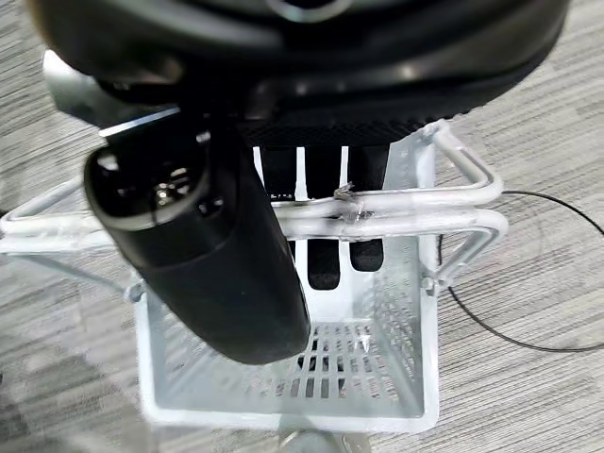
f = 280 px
Q: Work out how far pixel x=266, y=259 is from the camera's viewpoint.
1) 61 millimetres
2) 259 millimetres
3) 29 millimetres
4) 125 millimetres
A: 1
Q: Work out how far pixel x=449, y=192 is from the camera's viewpoint.
1) 53 millimetres
2) 34 millimetres
3) 83 millimetres
4) 132 millimetres
A: 4
Q: Between pixel x=600, y=197 and pixel x=414, y=123, which is further from where the shot was taken?
1) pixel x=600, y=197
2) pixel x=414, y=123
A: 1
Q: Is pixel x=225, y=313 further back in the scene than pixel x=499, y=409?
1) No
2) Yes
A: 1
Q: What's the depth of pixel x=561, y=97 in this frame?
1) 271 millimetres
2) 184 millimetres
3) 592 millimetres
4) 401 millimetres
A: 3
Q: How much is the distance from pixel x=561, y=97 to pixel x=414, y=123?
1) 405 millimetres
2) 3008 millimetres
3) 790 millimetres
4) 1541 millimetres
A: 3
